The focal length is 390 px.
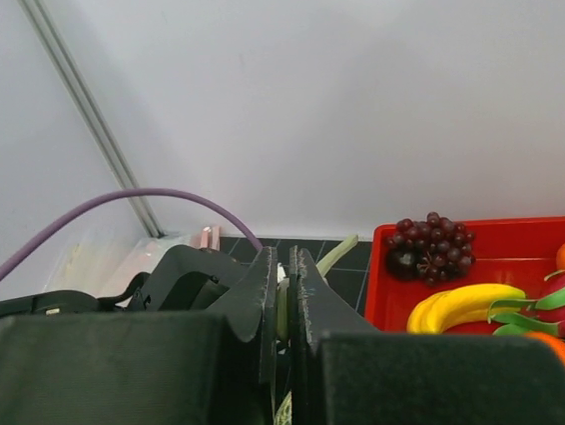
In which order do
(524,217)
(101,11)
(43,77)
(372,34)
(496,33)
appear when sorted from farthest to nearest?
(43,77) → (101,11) → (524,217) → (372,34) → (496,33)

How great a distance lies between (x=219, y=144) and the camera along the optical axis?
2.647ft

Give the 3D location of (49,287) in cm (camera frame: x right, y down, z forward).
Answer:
(-46.7, 15.0, 78.7)

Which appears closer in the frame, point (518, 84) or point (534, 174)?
point (518, 84)

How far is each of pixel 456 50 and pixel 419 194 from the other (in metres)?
0.257

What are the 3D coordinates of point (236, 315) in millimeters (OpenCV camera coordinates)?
(-10, 22, 84)

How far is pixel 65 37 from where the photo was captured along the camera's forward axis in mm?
779

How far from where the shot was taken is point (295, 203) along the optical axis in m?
0.831

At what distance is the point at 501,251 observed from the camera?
649 millimetres

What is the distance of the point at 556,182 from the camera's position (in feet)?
2.028

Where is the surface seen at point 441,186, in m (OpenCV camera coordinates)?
(0.285, -0.046, 0.692)

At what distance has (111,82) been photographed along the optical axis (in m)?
0.807

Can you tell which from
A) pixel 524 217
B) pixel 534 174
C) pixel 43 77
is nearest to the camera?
pixel 534 174

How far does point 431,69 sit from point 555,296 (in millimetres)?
359

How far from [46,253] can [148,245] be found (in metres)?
0.213

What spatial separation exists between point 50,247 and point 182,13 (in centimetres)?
52.0

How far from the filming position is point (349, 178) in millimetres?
749

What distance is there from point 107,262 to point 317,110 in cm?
57.0

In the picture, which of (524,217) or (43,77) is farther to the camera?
(43,77)

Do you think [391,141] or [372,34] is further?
[391,141]

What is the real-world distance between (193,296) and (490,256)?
1.919 ft

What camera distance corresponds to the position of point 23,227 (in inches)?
29.12

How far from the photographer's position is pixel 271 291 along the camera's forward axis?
4.03 inches
